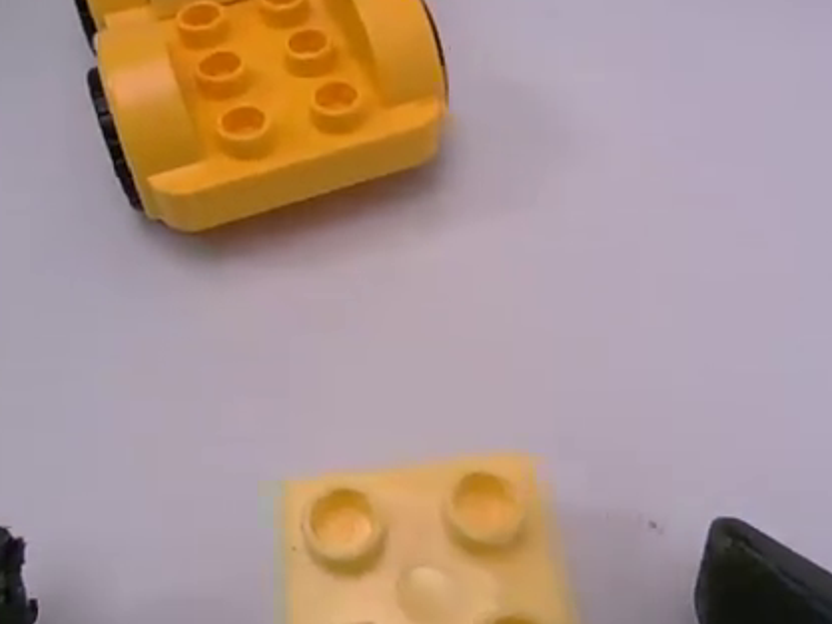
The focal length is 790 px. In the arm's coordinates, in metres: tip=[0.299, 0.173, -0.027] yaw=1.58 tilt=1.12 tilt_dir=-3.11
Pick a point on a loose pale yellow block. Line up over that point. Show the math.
Loose pale yellow block: at (427, 595)
Where the gripper would land: (361, 568)
Offset right in the picture: about 0.007 m
Offset up in the picture: about -0.005 m
Picture right, in the arm's axes = (cos(yaw), sin(yaw)) = (cos(1.58), sin(1.58)) = (-0.009, 1.000)
Picture up, in the arm's axes = (-sin(yaw), cos(yaw)) = (-1.000, -0.009)
Move = offset right * picture right + offset up * picture up = 0.007 * (-0.009, 1.000) + (-0.005) * (-1.000, -0.009) = (0.005, 0.007) m
Goal = tip + move = (0.299, 0.173) + (0.005, 0.007) = (0.304, 0.180) m
Length of the move = sqrt(0.005^2 + 0.007^2) = 0.009 m
Lined up to begin with (within 0.02 m)? 0.009 < 0.02, so yes
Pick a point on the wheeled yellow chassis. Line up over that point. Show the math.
Wheeled yellow chassis: at (276, 70)
Where the gripper would land: (361, 568)
Offset right in the picture: about -0.015 m
Offset up in the picture: about 0.087 m
Picture right, in the arm's axes = (cos(yaw), sin(yaw)) = (cos(1.58), sin(1.58)) = (-0.009, 1.000)
Picture up, in the arm's axes = (-sin(yaw), cos(yaw)) = (-1.000, -0.009)
Move = offset right * picture right + offset up * picture up = -0.015 * (-0.009, 1.000) + 0.087 * (-1.000, -0.009) = (-0.087, -0.016) m
Goal = tip + move = (0.299, 0.173) + (-0.087, -0.016) = (0.212, 0.157) m
Length of the move = sqrt((-0.087)^2 + (-0.016)^2) = 0.088 m
Lined up to begin with (within 0.02 m)? 0.088 >= 0.02, so no
